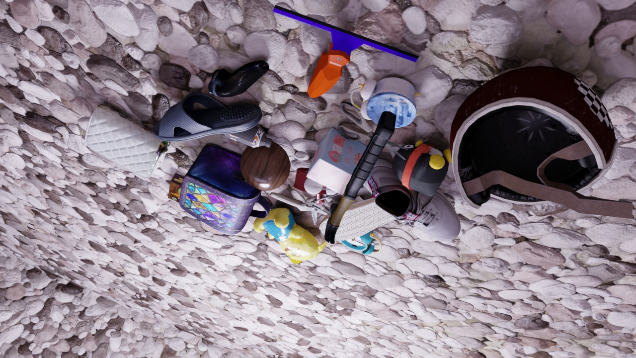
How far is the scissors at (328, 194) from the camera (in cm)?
105.4
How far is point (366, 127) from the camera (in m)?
0.888
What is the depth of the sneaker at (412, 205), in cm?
96.3
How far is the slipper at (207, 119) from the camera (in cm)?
97.0
